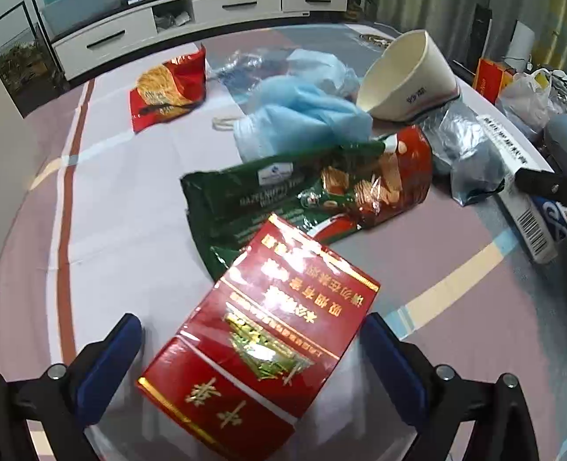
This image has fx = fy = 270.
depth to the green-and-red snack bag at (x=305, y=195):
133 mm
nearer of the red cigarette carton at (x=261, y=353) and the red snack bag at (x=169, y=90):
the red cigarette carton
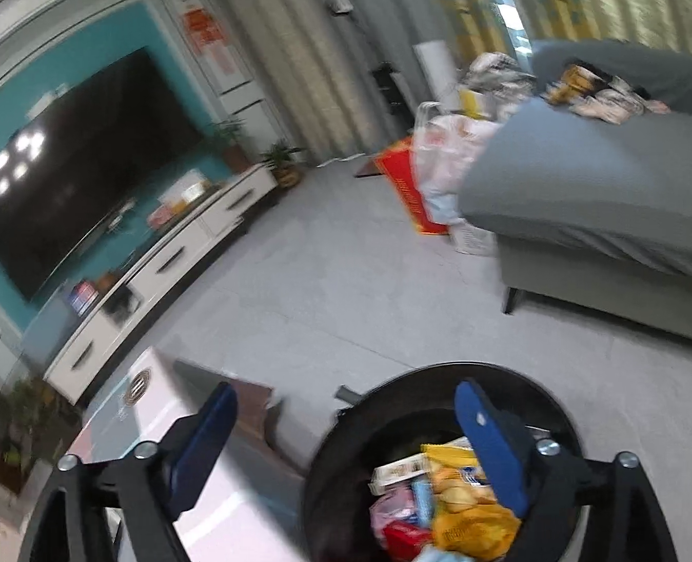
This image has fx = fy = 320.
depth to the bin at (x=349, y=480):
259 mm
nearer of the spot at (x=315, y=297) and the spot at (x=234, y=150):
the spot at (x=315, y=297)
